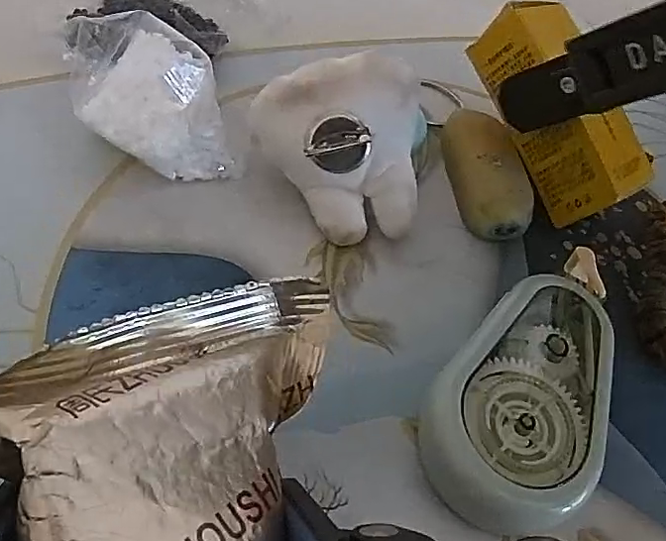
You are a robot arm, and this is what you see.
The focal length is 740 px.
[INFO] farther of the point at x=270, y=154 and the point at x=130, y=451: The point at x=270, y=154
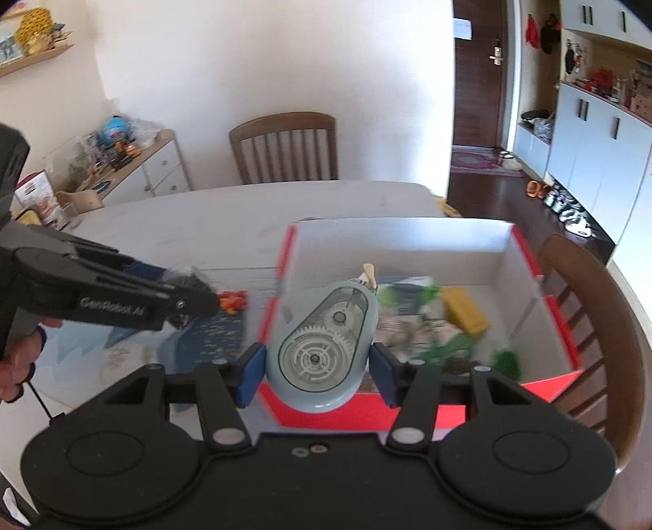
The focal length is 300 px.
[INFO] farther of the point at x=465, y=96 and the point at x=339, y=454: The point at x=465, y=96
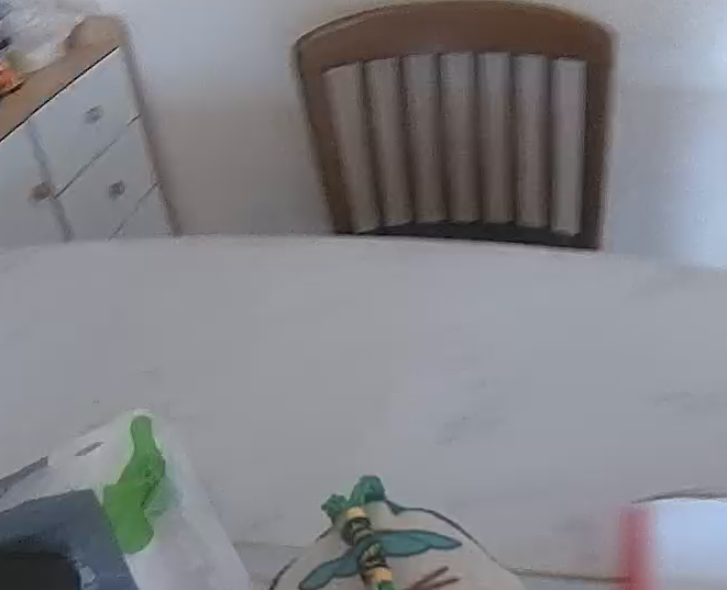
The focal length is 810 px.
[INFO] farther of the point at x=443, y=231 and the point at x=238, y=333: The point at x=443, y=231
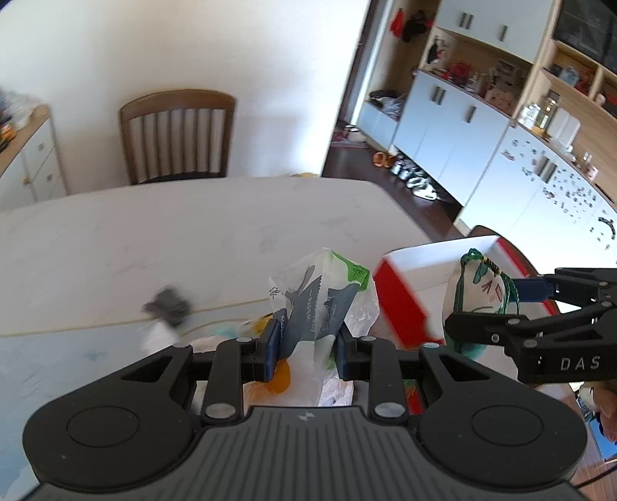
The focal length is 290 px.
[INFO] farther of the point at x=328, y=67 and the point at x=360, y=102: The point at x=360, y=102
